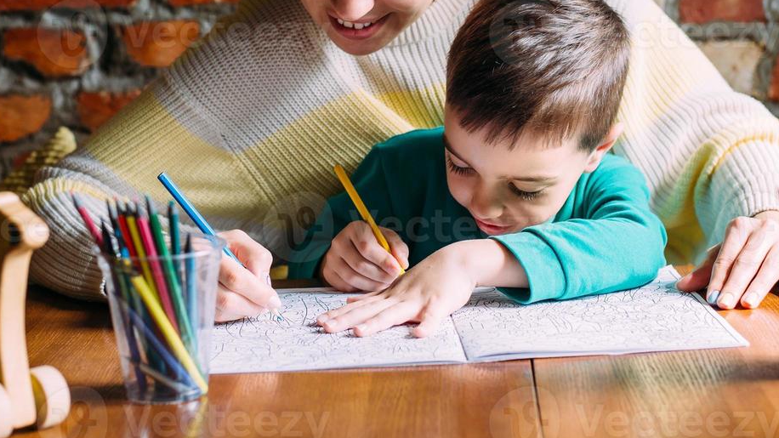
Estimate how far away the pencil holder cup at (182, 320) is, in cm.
79.5
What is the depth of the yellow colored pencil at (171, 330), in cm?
78.8
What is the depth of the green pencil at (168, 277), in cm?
79.3
